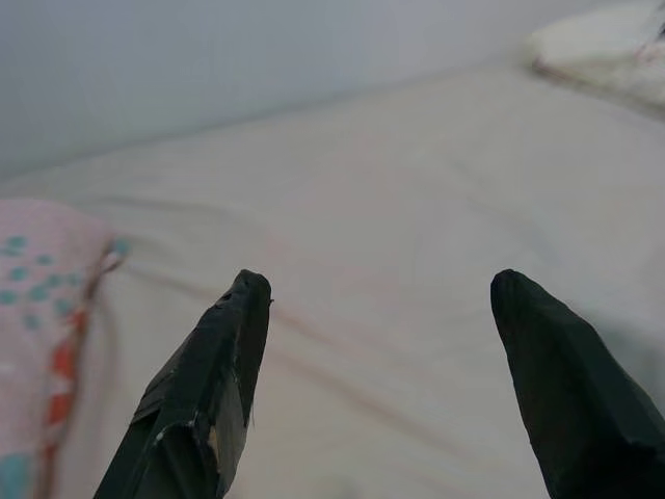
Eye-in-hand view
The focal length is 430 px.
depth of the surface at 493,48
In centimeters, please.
88.4 centimeters
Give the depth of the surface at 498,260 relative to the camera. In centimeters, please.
43.0 centimeters
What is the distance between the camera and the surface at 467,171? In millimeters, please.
570 millimeters
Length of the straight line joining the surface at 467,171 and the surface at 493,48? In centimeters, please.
46.5 centimeters
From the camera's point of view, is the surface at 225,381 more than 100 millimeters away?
nope
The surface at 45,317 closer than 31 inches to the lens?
yep
